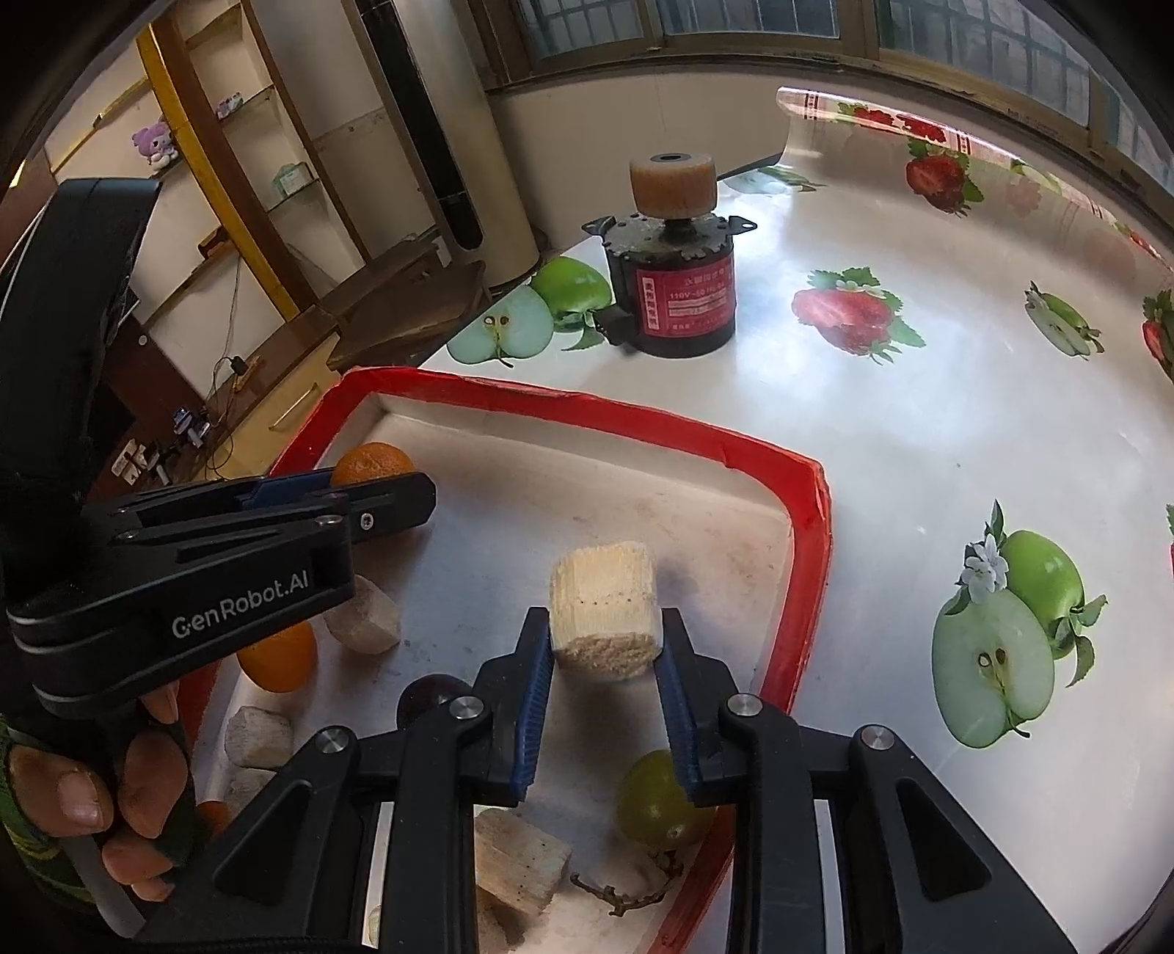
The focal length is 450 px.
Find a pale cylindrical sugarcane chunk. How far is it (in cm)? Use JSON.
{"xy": [603, 606], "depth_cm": 10.8}
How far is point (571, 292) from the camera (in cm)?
22.4
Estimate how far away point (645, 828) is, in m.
0.09
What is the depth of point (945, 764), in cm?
9.0
